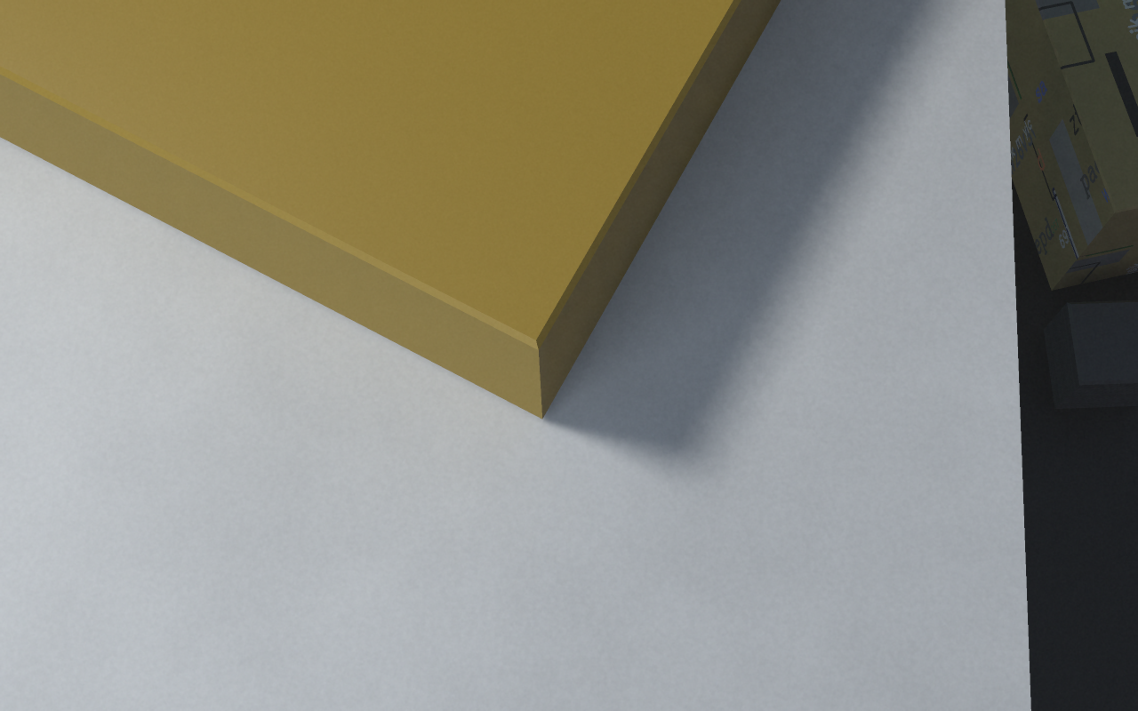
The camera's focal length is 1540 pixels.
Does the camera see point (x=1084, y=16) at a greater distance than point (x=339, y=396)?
Yes
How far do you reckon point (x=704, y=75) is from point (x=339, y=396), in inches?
2.8 in
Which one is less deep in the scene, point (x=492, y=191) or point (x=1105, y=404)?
Point (x=492, y=191)
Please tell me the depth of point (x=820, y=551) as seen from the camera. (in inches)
8.7 in
